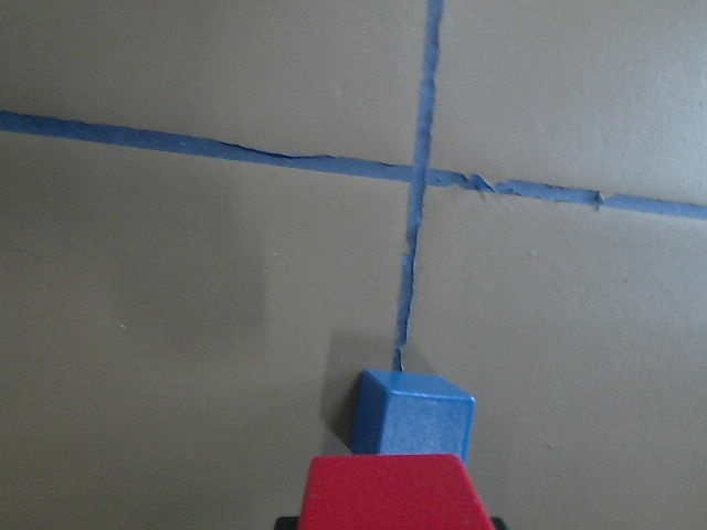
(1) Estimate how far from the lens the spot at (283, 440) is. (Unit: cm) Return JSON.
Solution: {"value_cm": 29.5}
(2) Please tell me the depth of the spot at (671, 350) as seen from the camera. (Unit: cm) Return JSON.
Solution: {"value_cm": 35.4}
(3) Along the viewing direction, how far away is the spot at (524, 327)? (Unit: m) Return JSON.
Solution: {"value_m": 0.327}
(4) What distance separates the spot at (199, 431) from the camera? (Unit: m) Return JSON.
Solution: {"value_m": 0.284}
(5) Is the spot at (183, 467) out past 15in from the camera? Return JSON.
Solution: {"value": false}
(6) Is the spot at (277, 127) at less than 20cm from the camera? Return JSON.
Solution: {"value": false}
